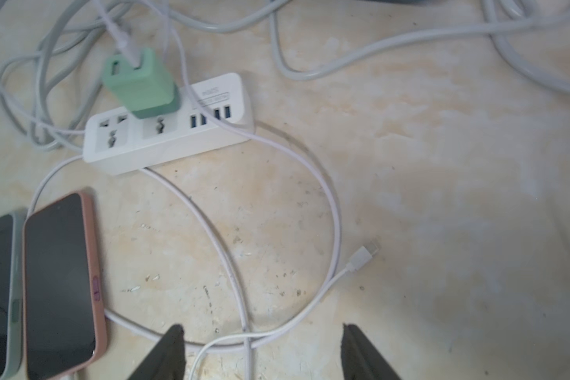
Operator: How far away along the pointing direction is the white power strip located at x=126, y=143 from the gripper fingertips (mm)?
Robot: 159 millimetres
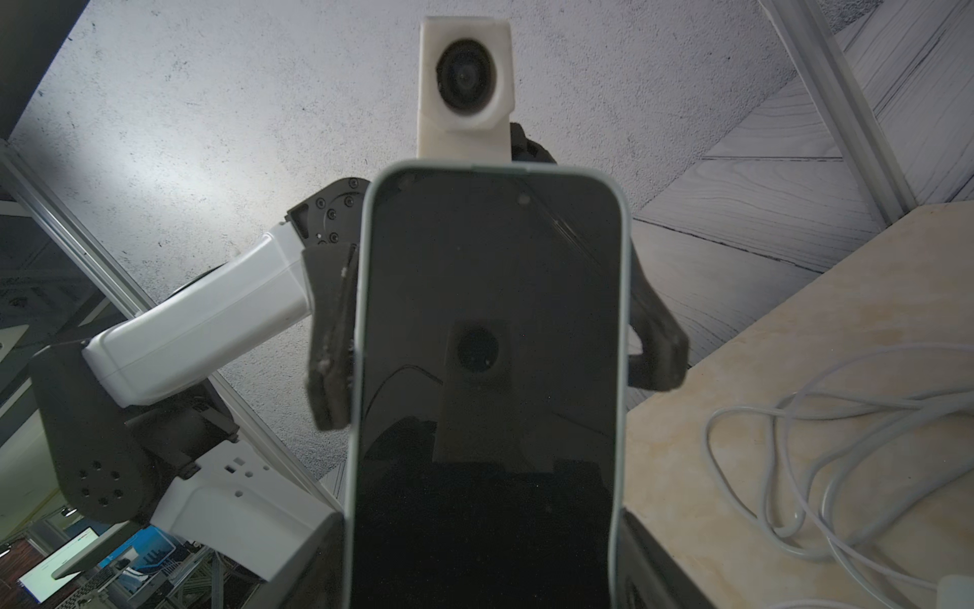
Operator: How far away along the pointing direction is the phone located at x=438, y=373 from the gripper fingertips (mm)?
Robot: 11 millimetres
